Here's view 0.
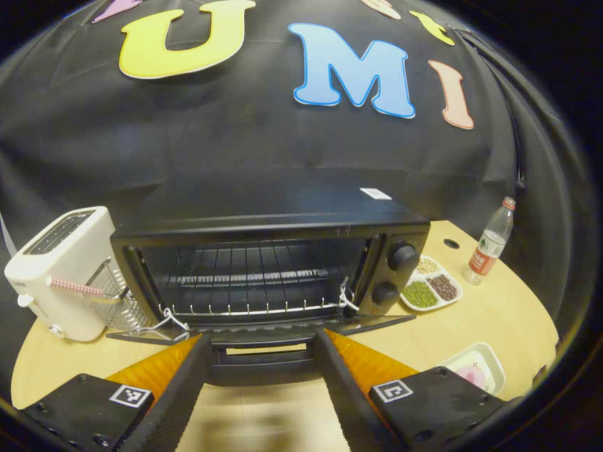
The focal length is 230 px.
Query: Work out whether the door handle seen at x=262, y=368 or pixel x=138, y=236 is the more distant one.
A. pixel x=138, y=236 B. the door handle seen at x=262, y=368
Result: A.
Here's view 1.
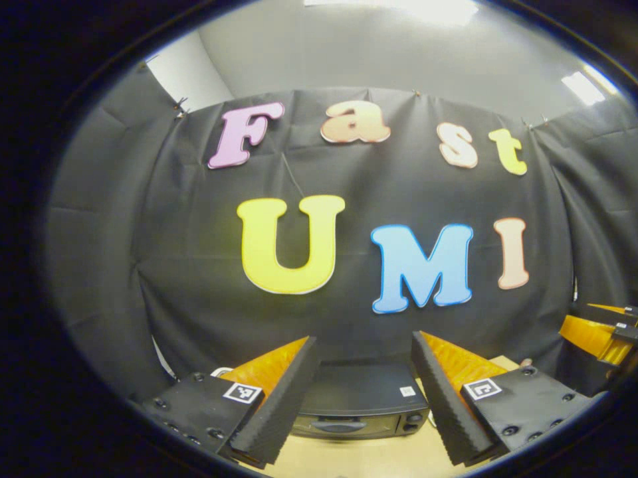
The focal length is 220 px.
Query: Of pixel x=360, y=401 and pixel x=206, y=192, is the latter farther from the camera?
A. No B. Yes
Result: B.
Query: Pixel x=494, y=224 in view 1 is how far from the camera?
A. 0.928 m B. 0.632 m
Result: B.
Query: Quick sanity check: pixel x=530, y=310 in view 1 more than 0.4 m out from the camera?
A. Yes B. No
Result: A.
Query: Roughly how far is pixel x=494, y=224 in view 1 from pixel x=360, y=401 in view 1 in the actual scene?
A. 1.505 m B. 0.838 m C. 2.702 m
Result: B.
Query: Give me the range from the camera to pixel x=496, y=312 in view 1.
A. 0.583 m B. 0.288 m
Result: A.
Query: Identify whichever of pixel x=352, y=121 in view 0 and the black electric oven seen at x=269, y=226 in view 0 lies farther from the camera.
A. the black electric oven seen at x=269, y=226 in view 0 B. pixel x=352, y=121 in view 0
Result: B.
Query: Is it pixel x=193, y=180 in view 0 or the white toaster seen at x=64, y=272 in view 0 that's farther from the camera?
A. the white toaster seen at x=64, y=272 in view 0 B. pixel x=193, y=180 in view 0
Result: B.
